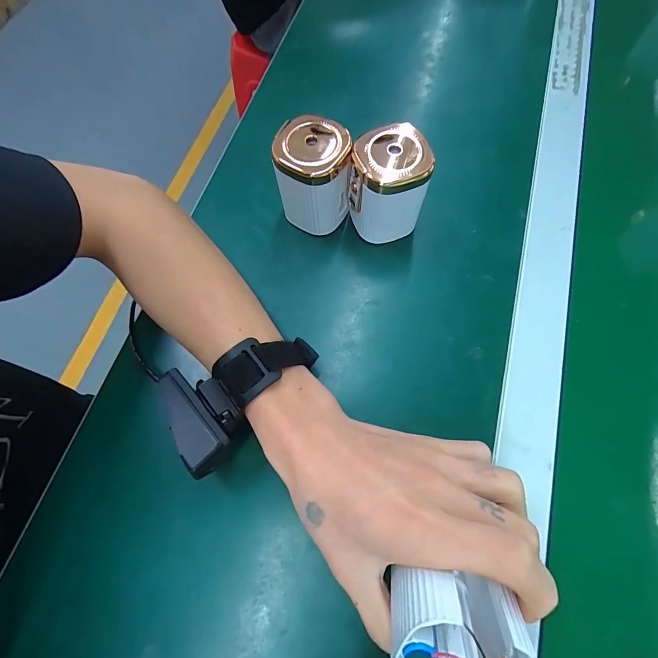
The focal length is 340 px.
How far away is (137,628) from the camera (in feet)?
0.70

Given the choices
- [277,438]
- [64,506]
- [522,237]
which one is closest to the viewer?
[277,438]

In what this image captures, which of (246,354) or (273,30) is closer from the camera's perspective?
(246,354)

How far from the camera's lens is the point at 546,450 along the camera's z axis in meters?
0.24

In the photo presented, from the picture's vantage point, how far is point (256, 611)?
217mm

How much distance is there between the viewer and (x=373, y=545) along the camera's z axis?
0.557ft

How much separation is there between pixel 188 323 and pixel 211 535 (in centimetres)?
14.4

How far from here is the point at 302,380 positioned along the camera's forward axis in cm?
22.9

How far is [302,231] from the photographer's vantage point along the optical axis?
30.8 cm

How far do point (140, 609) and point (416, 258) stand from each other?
1.049ft

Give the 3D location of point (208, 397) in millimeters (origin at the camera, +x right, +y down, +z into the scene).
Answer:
(-79, 45, 225)

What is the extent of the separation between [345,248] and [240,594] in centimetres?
26.8

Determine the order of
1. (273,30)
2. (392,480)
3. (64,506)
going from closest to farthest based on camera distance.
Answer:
(392,480), (64,506), (273,30)

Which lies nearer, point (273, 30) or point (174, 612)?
point (174, 612)

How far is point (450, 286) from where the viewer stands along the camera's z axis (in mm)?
288

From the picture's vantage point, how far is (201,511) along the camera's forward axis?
23.5 cm

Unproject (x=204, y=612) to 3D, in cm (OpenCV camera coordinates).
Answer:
(-7.9, 17.9, 21.6)

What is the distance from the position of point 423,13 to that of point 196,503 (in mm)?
780

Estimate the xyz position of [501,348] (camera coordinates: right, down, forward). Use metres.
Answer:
(0.135, 0.015, 0.266)

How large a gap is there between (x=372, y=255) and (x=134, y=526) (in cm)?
27.4

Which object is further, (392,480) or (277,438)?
(277,438)

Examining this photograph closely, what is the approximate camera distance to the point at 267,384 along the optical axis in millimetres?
214

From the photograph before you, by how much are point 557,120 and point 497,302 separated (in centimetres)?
21.9
